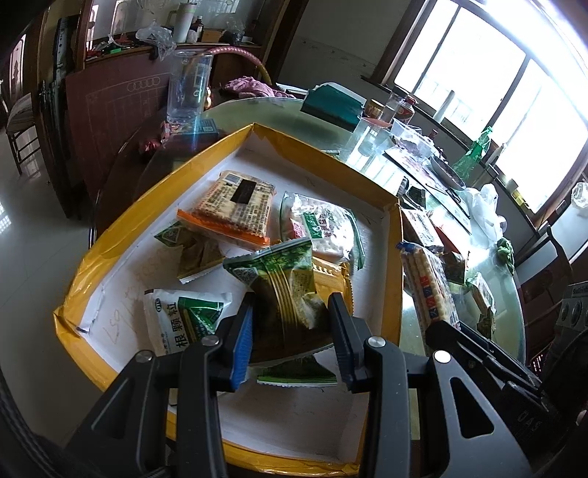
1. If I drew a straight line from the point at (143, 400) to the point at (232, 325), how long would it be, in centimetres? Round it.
5 cm
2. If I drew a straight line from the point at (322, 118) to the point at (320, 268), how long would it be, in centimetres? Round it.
47 cm
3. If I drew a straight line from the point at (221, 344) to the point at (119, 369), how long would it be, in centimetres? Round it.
11 cm
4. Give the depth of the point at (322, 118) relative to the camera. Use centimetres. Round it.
48 cm
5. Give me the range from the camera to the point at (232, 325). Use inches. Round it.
3 in
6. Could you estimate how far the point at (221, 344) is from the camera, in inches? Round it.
3 in
